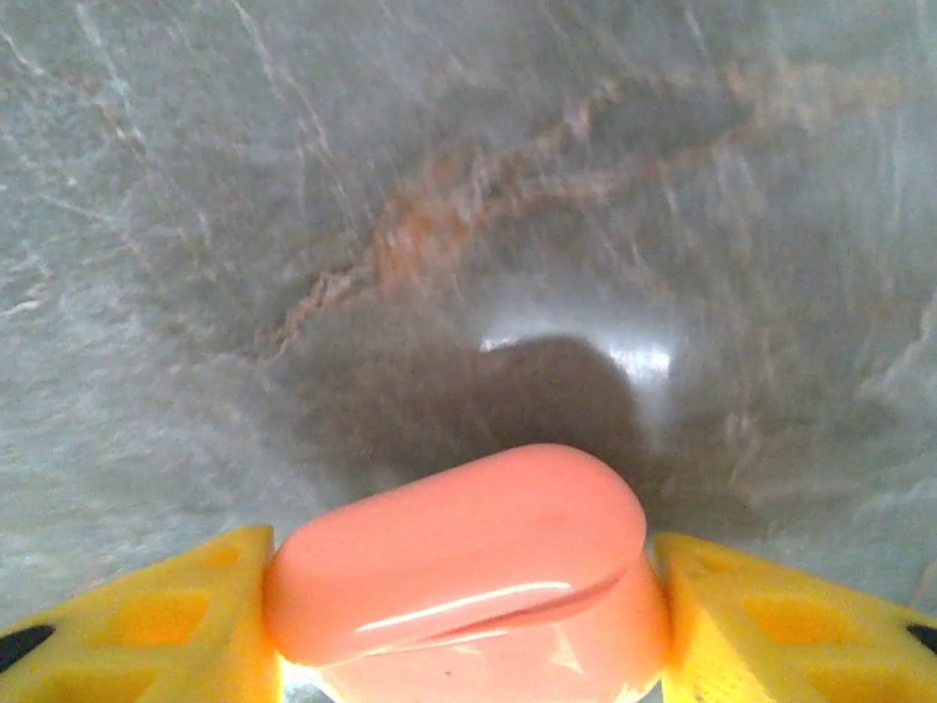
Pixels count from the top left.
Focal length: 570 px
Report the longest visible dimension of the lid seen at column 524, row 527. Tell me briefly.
close to 5.2 cm
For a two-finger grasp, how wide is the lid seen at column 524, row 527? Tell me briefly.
The lid seen at column 524, row 527: about 2.0 cm.
